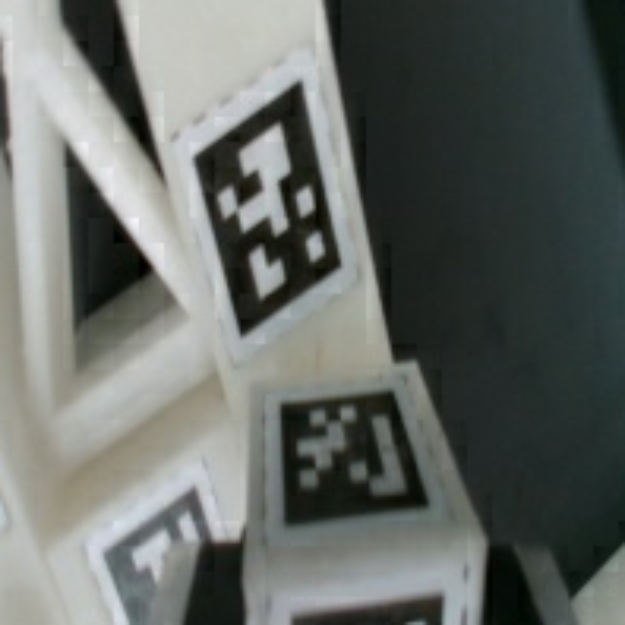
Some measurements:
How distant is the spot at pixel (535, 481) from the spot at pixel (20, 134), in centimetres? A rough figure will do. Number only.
21

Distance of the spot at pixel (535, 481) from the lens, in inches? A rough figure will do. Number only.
9

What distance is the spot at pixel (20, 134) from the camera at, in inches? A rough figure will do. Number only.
4

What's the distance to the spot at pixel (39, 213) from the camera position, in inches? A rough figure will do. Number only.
4

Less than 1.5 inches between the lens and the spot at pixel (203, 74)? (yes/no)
no

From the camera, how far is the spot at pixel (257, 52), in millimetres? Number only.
89

